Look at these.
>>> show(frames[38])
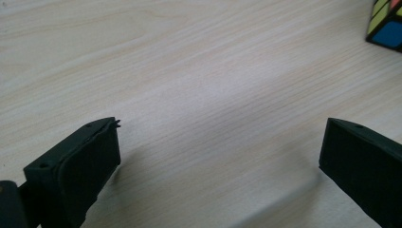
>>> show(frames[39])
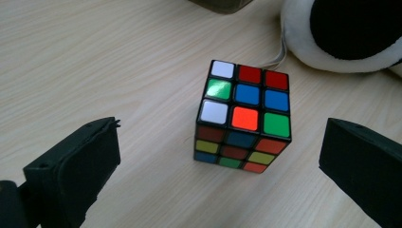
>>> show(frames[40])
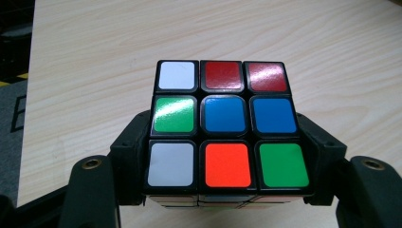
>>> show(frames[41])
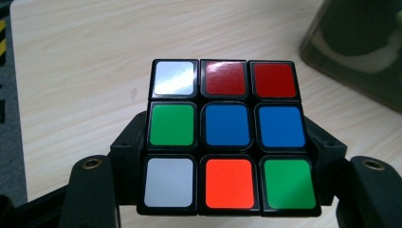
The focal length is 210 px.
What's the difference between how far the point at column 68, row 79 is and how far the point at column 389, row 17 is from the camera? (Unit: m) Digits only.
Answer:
0.056
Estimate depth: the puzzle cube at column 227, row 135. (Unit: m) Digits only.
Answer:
0.076
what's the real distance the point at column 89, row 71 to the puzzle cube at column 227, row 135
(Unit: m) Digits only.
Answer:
0.220
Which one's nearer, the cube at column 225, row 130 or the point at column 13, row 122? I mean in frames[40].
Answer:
cube at column 225, row 130
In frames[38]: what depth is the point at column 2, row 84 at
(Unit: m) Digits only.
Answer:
0.120
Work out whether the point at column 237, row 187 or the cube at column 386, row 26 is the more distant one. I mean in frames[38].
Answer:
cube at column 386, row 26
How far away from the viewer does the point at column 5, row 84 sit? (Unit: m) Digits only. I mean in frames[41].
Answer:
0.911
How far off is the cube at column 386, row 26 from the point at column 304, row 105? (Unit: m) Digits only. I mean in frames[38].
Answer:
0.070
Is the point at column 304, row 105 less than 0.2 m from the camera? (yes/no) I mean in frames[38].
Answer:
yes
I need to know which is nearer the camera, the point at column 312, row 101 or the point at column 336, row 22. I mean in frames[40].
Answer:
point at column 312, row 101
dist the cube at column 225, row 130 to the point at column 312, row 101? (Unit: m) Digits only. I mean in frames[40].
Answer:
0.156
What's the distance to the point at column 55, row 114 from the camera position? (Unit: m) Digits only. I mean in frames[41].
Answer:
0.210
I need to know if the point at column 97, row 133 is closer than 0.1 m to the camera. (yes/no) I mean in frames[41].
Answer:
no
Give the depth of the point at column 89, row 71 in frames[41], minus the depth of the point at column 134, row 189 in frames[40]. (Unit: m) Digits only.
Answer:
0.167
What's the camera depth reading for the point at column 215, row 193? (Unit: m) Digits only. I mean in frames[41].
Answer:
0.067
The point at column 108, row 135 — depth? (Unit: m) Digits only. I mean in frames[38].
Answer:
0.078
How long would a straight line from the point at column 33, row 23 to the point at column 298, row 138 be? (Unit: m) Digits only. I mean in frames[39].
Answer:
0.331
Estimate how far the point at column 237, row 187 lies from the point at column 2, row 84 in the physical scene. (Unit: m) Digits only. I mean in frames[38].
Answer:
0.146
